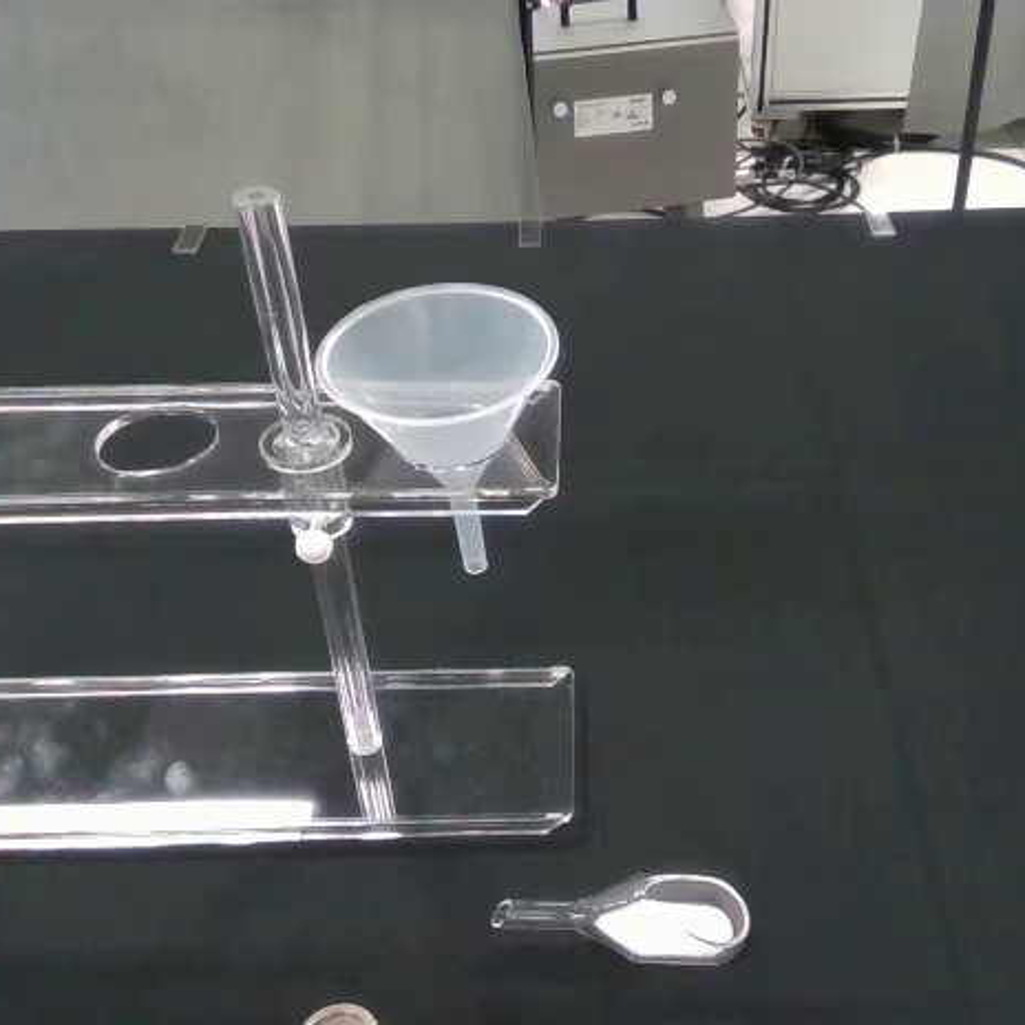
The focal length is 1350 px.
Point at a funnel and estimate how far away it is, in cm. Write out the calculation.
Pixel: (440, 383)
Opposite edges: (400, 454), (555, 329)
Size in pixels = sqrt((555 - 400)^2 + (454 - 329)^2) = 199 px
Actual size: about 7.3 cm
Depth = focal length * actual size / size in pixels = 1350 * 7.3 / 199 = 49.5 cm
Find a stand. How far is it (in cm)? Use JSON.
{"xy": [168, 442], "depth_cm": 54.2}
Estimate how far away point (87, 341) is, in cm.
91.9
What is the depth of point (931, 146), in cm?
233.3
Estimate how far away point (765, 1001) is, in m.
0.544
